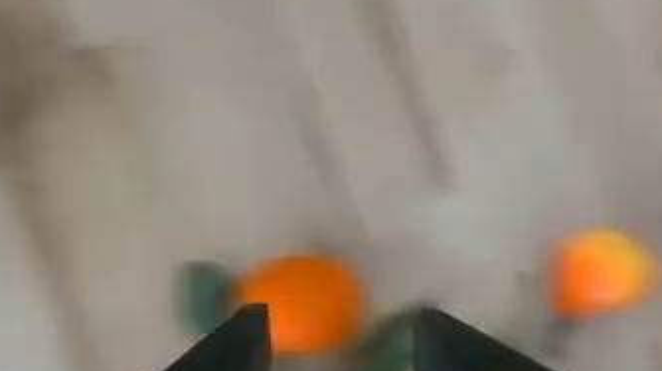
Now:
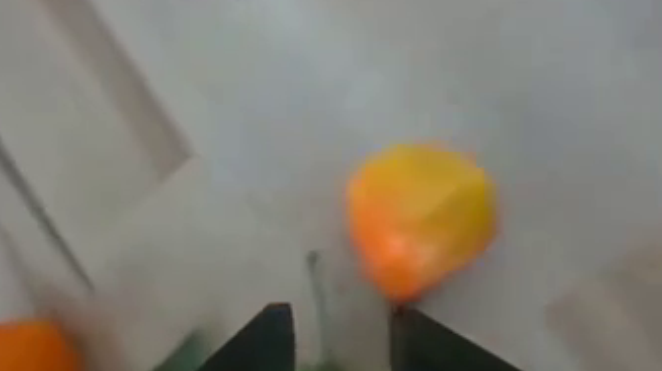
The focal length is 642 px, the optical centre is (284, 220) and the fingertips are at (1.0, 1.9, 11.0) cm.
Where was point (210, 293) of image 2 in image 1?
[442, 276]
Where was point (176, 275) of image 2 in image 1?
[423, 259]
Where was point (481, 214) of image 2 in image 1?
[639, 281]
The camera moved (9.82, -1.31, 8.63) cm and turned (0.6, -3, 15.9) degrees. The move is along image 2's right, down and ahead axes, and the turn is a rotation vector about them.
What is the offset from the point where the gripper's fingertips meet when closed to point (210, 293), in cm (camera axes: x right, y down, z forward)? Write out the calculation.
In image 1: (442, 276)
Lens distortion: small
With the camera's turn undone = (442, 276) rotated by (-0.6, 3, -15.9) degrees = (488, 233)
Disparity in x = 488 − 210 = 278 px
Pixels from centre = 488 − 284 = 204 px
Depth = (focal length × move right − pixels from centre × move ahead) ÷ disparity = (642 × 9.82 − 204 × 8.63) ÷ 278 = (6304.44 − 1760.52) ÷ 278 = 4543.92 ÷ 278 = 16.3 cm
Right of the camera = (x − centre x) × depth ÷ focal length = (210 − 284) × 16.3 ÷ 642 = -1.9 cm
Down from the camera = (y − centre y) × depth ÷ focal length = (293 − 220) × 16.3 ÷ 642 = 1.9 cm
From the fingertips = (right, down, depth) − fingertips = (-1.9, 1.9, 16.3) − (1.0, 1.9, 11.0) = (-2.9, 0.0, 5.3) cm
Is that point where the fingertips would close? no
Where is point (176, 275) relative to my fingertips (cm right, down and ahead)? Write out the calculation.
In image 1: (423, 259)
Lens distortion: small
With the camera's turn undone = (423, 259) rotated by (-0.6, 3, -15.9) degrees = (465, 221)
Disparity in x = 465 − 176 = 289 px
Pixels from centre = 465 − 284 = 181 px
Depth = (focal length × move right − pixels from centre × move ahead) ÷ disparity = (642 × 9.82 − 181 × 8.63) ÷ 289 = (6304.44 − 1562.03) ÷ 289 = 4742.41 ÷ 289 = 16.4 cm
Right of the camera = (x − centre x) × depth ÷ focal length = (176 − 284) × 16.4 ÷ 642 = -2.8 cm
Down from the camera = (y − centre y) × depth ÷ focal length = (275 − 220) × 16.4 ÷ 642 = 1.4 cm
From the fingertips = (right, down, depth) − fingertips = (-2.8, 1.4, 16.4) − (1.0, 1.9, 11.0) = (-3.8, -0.5, 5.4) cm
Is that point where the fingertips would close? no
